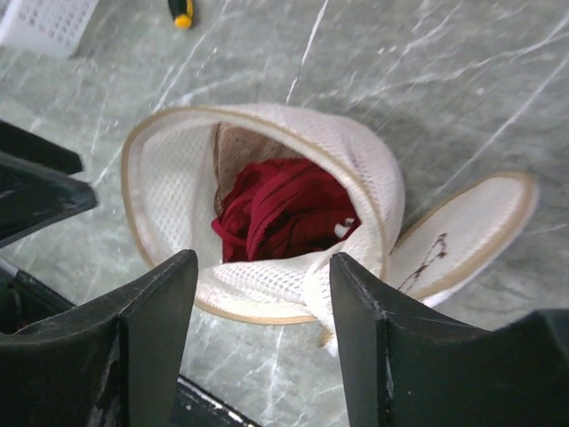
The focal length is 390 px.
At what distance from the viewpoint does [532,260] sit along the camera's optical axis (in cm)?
29.8

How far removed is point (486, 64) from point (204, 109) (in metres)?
0.241

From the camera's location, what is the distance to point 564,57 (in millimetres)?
304

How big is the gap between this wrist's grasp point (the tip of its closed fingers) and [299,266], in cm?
8.2

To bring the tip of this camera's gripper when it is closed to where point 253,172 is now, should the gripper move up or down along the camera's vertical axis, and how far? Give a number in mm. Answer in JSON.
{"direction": "up", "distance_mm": 46}

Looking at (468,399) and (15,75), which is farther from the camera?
(15,75)

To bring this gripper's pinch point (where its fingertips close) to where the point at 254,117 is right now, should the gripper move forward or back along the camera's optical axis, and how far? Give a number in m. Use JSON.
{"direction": "forward", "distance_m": 0.077}

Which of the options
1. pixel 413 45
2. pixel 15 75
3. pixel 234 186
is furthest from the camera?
pixel 15 75

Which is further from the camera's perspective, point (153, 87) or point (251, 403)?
point (153, 87)

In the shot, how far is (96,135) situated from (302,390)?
0.363 metres

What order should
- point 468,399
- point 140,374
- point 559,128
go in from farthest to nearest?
point 559,128
point 140,374
point 468,399

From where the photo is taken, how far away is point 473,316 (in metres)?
0.308

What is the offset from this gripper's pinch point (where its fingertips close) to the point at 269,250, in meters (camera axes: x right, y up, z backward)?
(-0.002, -0.007, -0.115)

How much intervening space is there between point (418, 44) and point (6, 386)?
14.68 inches

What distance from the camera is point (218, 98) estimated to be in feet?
1.319

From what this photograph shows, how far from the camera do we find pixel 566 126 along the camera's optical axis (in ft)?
0.982

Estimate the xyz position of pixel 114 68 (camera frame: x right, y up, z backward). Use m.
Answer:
(-0.203, 0.173, -0.452)

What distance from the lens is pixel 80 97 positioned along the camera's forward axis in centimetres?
46.5

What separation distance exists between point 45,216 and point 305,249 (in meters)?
0.164

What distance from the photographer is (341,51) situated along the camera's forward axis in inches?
14.29

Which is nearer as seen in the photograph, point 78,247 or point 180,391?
point 180,391

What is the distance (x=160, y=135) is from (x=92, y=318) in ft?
0.604

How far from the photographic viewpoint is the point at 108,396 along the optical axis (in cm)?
7.3

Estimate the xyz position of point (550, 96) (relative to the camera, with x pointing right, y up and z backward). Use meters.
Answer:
(0.210, 0.092, -0.304)

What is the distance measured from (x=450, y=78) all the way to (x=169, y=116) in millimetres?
239

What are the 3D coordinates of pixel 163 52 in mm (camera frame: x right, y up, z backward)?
(-137, 182, -430)

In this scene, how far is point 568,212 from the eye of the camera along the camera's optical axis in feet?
0.963
